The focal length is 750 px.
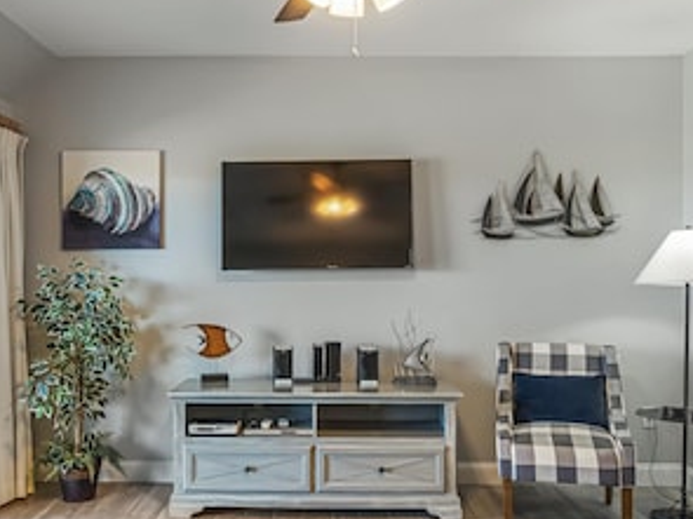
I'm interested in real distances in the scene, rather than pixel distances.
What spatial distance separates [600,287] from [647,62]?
1397mm

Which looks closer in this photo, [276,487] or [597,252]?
[276,487]

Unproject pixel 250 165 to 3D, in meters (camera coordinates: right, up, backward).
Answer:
(-0.58, 0.55, -4.40)

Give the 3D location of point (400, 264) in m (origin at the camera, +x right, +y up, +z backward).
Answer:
(0.31, -0.03, -4.40)

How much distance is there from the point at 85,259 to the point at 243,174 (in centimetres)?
110

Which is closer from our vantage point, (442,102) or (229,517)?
(229,517)

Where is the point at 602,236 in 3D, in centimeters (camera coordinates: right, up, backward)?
(154, 14, -460)

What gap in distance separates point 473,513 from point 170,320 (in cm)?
207

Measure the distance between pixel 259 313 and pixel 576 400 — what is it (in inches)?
73.8

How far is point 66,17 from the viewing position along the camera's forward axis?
3.81 m

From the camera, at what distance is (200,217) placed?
4521mm

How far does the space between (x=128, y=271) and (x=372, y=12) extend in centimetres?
208

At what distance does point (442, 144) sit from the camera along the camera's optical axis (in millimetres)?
4588

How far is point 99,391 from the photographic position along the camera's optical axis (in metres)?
4.15

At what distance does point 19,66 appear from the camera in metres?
4.23

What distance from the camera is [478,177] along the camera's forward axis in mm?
4589

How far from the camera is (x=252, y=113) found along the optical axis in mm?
4551

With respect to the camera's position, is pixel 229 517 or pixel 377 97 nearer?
pixel 229 517

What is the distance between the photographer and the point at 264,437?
3.88 metres

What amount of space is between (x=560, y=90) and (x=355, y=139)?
1272 mm

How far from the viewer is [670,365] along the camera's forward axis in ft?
15.0
